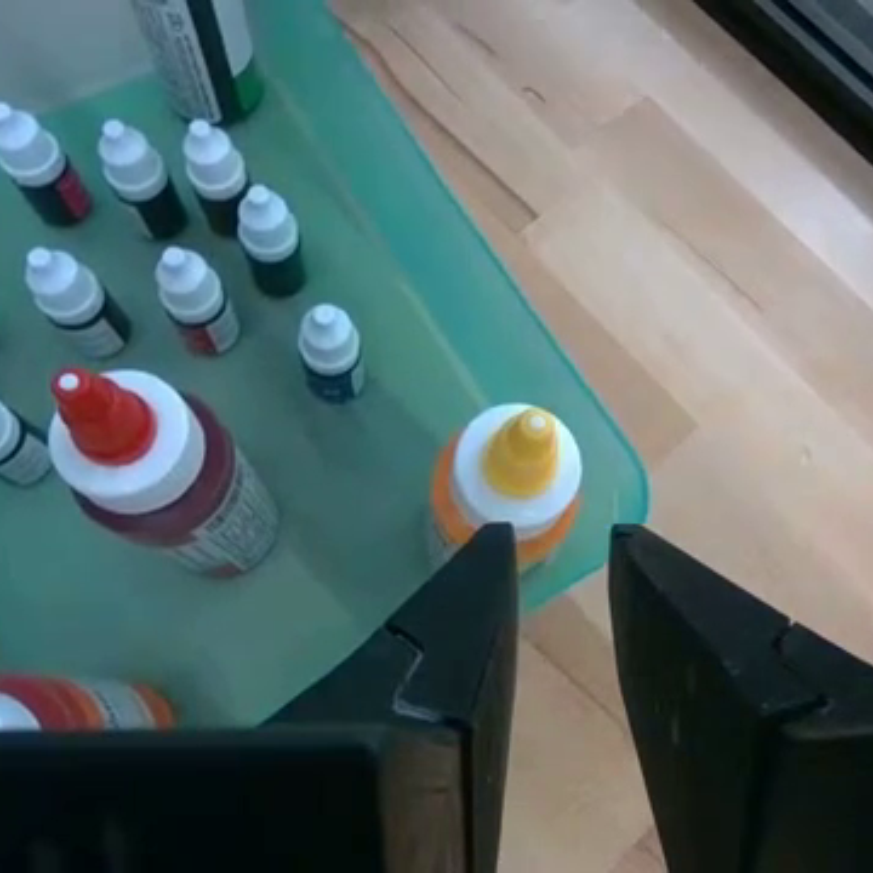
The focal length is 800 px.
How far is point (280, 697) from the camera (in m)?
0.23
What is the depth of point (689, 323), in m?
0.29
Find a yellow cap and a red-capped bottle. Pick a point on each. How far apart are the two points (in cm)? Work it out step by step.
Yellow cap: pixel (525, 449), depth ≈ 14.8 cm
Red-capped bottle: pixel (163, 483), depth ≈ 15.7 cm
Difference in the image plane ≈ 7.2 cm
Depth difference = 15.7 − 14.8 = 0.9 cm
Distance = √(difference in the image plane² + depth difference²) = √(7.2² + 0.9²) = 7.3 cm
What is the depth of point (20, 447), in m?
0.23
